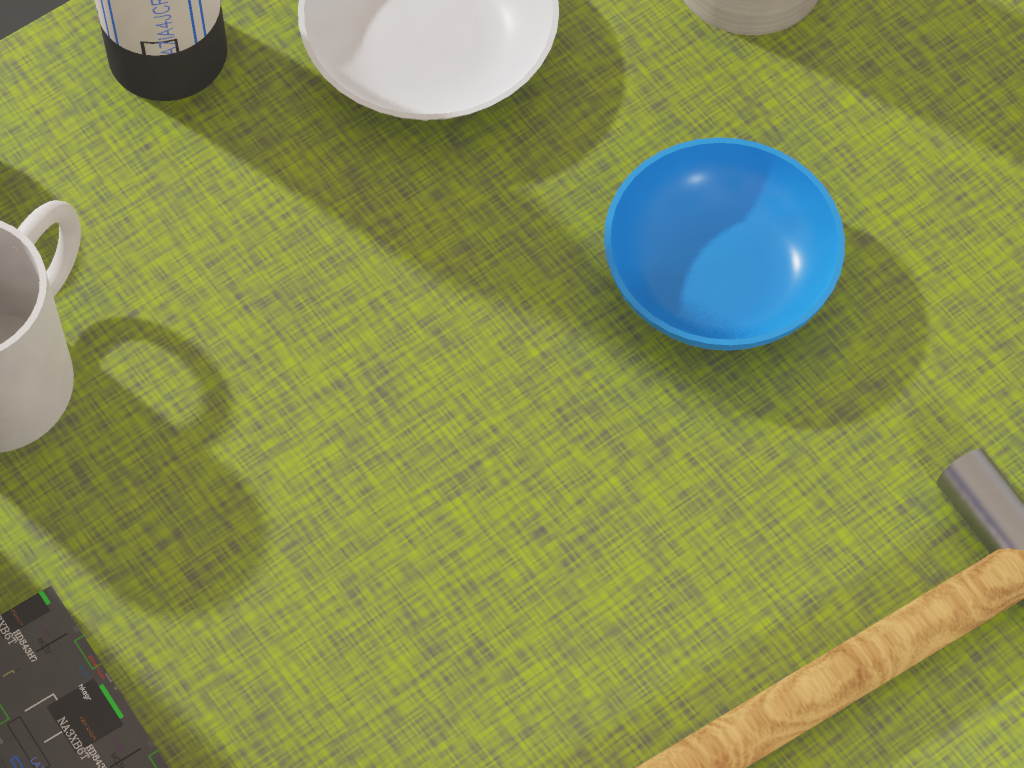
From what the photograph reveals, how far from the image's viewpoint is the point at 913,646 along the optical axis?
1.226 metres

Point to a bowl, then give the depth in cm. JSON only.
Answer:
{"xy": [724, 243], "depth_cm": 134.2}

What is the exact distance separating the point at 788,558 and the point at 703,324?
124 millimetres

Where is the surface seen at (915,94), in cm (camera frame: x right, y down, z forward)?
(20.0, -14.4, 138.7)

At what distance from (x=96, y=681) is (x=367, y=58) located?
354 mm

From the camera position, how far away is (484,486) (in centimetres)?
128.6

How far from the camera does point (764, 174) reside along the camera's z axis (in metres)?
1.342

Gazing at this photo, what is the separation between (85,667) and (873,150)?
1.508 feet

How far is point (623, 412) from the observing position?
4.279ft

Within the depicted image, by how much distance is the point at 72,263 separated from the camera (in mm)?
1307

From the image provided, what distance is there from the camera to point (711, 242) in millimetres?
1342

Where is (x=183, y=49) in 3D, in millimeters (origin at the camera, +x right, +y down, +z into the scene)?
(-159, -162, 1349)

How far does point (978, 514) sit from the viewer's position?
1.257 metres

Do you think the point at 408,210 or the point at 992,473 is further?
the point at 408,210

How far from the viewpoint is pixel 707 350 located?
4.330 ft

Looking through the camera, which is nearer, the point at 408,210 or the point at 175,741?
the point at 175,741

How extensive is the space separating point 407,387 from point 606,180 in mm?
149
